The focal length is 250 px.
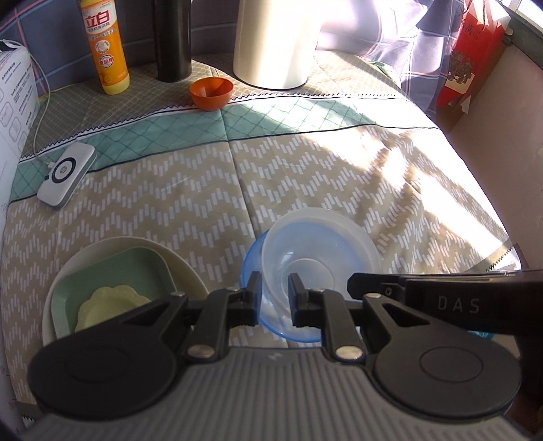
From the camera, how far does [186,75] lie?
15.59 inches

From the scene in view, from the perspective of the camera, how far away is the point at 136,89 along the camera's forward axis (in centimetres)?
36.1

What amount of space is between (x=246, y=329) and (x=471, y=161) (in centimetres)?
152.3

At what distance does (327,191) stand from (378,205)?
69 mm

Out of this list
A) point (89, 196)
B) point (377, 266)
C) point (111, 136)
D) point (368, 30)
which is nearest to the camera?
point (377, 266)

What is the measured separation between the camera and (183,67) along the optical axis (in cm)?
37.8

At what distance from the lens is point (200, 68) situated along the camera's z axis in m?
0.413

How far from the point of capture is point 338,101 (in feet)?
1.356

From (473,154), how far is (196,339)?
1.589m

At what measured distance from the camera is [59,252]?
0.211m

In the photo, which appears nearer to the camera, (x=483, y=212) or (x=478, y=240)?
(x=478, y=240)

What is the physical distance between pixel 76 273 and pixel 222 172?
0.205 m

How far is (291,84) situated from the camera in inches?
16.18

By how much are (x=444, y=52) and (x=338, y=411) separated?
1059 millimetres

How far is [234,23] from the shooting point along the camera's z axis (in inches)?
16.20

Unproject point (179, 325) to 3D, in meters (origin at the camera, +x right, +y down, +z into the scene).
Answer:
(-0.033, 0.038, 0.078)

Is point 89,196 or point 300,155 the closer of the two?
point 89,196

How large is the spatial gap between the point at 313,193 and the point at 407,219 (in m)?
0.125

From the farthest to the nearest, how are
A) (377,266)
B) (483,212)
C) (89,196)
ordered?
(483,212)
(89,196)
(377,266)

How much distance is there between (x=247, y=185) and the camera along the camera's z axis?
0.957 feet

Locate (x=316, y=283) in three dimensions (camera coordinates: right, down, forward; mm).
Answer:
(31, 49, 181)

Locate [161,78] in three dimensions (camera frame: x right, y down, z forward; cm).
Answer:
(-20.7, -25.6, 38.1)

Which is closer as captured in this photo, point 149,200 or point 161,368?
point 161,368
